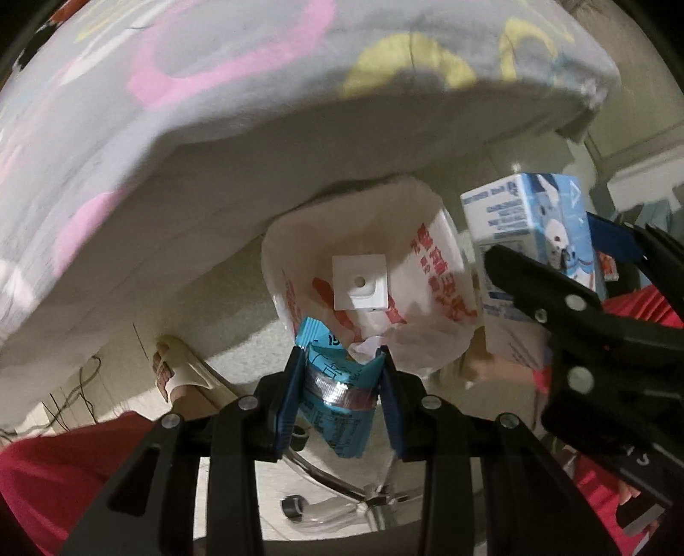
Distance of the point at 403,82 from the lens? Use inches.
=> 3.5 inches
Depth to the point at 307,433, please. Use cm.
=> 48.8 centimetres
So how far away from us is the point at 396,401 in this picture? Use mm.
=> 81 millimetres
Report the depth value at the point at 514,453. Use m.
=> 0.049 metres
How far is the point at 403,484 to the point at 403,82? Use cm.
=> 73.6 centimetres
